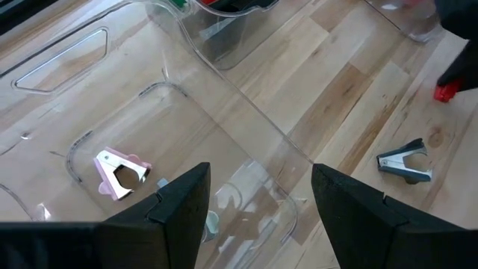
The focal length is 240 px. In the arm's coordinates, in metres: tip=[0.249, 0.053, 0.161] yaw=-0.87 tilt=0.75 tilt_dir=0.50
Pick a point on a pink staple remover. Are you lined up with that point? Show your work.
Pink staple remover: at (110, 160)
Spot straight below the gripper: (222, 210)
Offset right in the image ≈ -0.117 m
Offset up in the image ≈ 0.046 m
Image right, in the arm's axes = (cos(yaw), sin(yaw)) = (cos(-0.87), sin(-0.87)) = (0.645, -0.764)
Image up, in the arm's axes = (-sin(yaw), cos(yaw)) = (0.764, 0.645)
Move = offset right × image right + offset up × image up = -0.117 × (0.645, -0.764) + 0.046 × (0.764, 0.645) = (-0.040, 0.119) m
Goal = tip + move = (0.249, 0.053) + (-0.040, 0.119) = (0.209, 0.172) m
Length of the move = √((-0.040)² + 0.119²) = 0.126 m
Lined up (within 0.02 m)? 0.126 ≥ 0.02, so no
